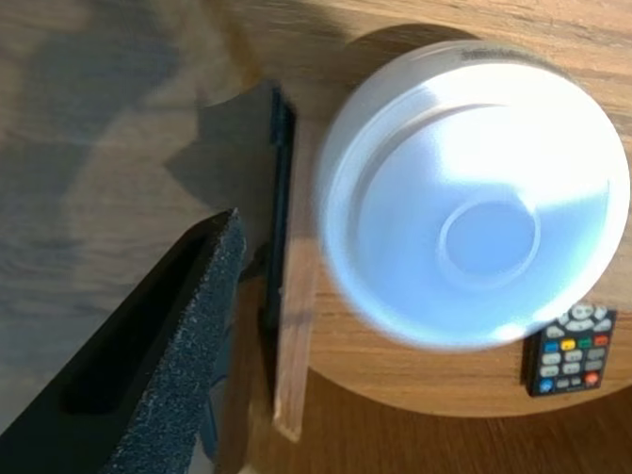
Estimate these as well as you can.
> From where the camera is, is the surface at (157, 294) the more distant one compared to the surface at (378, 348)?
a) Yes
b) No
b
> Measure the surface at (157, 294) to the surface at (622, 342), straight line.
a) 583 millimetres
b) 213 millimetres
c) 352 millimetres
c
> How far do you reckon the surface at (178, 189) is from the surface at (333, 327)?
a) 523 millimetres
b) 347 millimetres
a
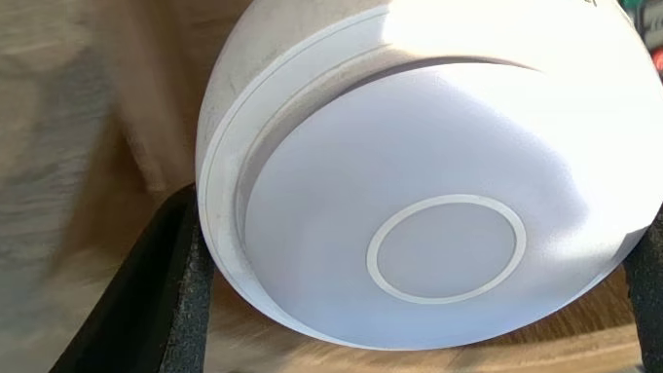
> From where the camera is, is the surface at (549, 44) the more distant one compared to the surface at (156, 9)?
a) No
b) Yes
a
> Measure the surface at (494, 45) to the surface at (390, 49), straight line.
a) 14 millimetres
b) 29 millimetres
a
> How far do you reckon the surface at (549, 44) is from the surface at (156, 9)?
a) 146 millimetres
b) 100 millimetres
a
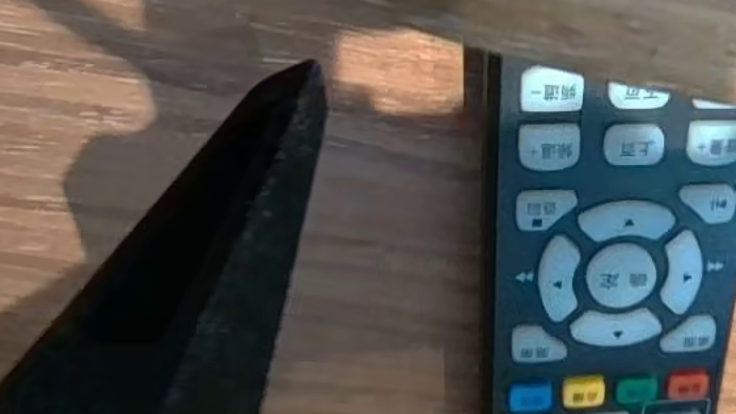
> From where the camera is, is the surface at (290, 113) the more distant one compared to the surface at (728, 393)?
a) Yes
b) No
b
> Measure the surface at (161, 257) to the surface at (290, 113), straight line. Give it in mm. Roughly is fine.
28 millimetres
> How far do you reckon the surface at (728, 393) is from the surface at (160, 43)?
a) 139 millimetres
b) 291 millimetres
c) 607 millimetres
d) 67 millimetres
a
